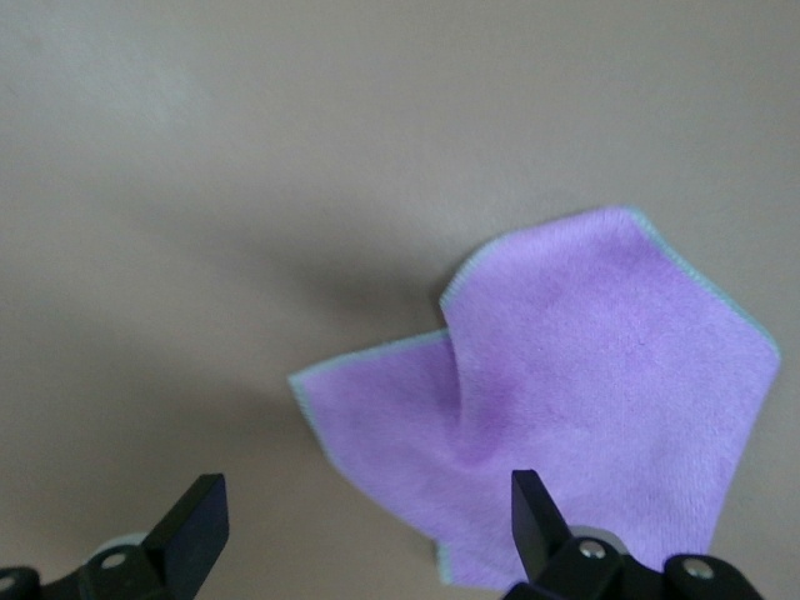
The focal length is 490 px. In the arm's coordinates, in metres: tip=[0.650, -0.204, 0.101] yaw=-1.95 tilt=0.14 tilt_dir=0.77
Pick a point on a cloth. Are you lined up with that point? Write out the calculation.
Cloth: at (590, 363)
Where the gripper would land: (408, 395)
Error right in the image ≈ 0.100 m
Error up in the image ≈ 0.018 m
Image right, in the arm's axes = (cos(yaw), sin(yaw)) = (cos(-1.95), sin(-1.95)) = (-0.370, -0.929)
Image up, in the arm's axes = (-sin(yaw), cos(yaw)) = (0.929, -0.370)
Move = error right × image right + error up × image up = 0.100 × (-0.370, -0.929) + 0.018 × (0.929, -0.370) = (-0.020, -0.100) m
Goal = tip + move = (0.650, -0.204) + (-0.020, -0.100) = (0.630, -0.304) m
Length of the move = √((-0.020)² + (-0.100)²) = 0.102 m
Lined up (within 0.02 m)? 0.102 ≥ 0.02, so no
